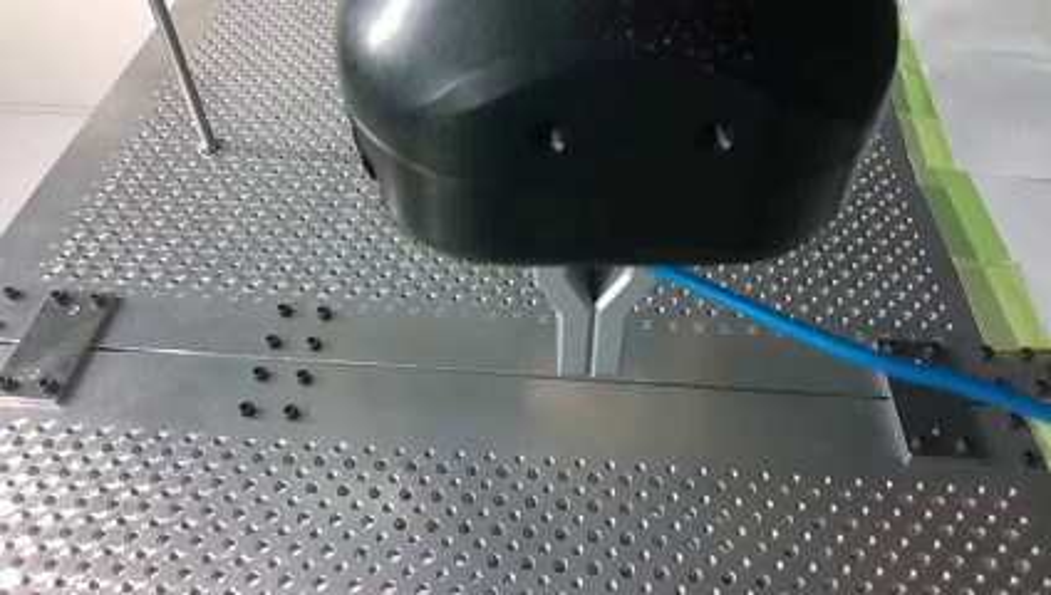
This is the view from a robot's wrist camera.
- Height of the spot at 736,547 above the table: 0.000 m
